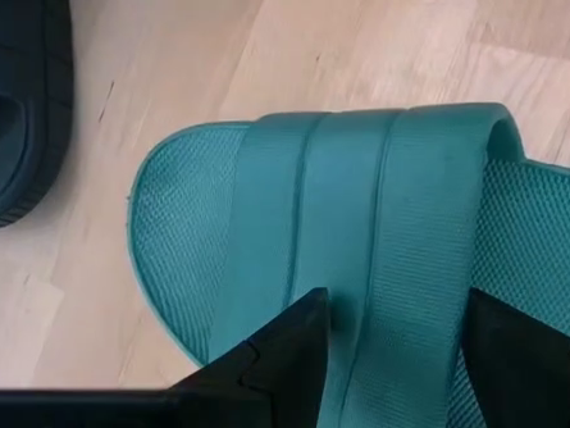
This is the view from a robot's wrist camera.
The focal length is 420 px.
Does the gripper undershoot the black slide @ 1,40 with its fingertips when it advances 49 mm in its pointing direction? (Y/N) Y
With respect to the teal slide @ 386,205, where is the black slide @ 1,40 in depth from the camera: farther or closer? Farther
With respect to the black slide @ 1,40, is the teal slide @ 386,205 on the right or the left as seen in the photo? Right
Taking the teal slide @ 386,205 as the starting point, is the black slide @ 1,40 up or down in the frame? Up
